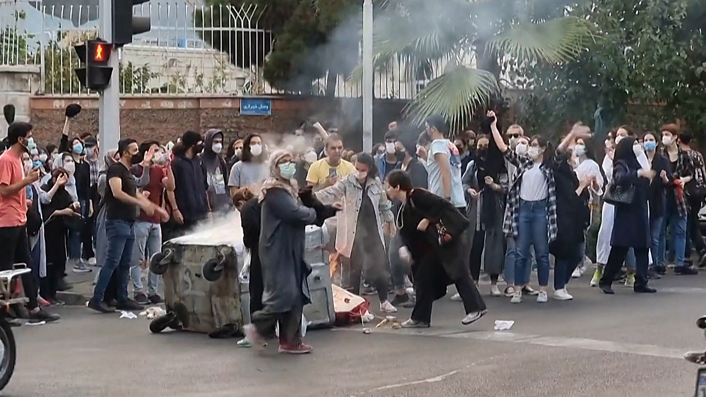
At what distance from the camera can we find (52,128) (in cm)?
2151

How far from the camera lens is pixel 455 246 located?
1107 cm

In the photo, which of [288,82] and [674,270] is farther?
[288,82]

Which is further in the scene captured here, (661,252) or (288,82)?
(288,82)

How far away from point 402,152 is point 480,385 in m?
6.66

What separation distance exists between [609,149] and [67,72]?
10.2 meters

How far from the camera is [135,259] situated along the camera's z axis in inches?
515

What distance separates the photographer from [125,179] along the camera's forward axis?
12519mm

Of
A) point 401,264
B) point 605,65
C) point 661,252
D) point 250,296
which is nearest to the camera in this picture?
point 250,296

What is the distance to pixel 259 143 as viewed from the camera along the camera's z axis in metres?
14.3

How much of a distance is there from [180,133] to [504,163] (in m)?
9.52

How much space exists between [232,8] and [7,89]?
4.24 m

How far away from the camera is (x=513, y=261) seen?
13311 millimetres

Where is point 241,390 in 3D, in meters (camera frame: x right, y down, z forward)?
(-0.74, 1.27, 8.56)

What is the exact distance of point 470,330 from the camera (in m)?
11.1

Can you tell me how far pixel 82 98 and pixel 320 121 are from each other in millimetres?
4137

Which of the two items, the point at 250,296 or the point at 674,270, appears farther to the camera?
the point at 674,270

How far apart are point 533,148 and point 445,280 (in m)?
2.22

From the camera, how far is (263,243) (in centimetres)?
996

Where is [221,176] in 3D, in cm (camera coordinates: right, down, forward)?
(-155, -26, 1528)

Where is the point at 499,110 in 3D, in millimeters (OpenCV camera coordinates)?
(2366, -1425, 20961)

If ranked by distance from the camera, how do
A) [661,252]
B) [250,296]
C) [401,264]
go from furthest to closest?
[661,252] > [401,264] > [250,296]

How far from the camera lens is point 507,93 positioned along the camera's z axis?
21.3 metres
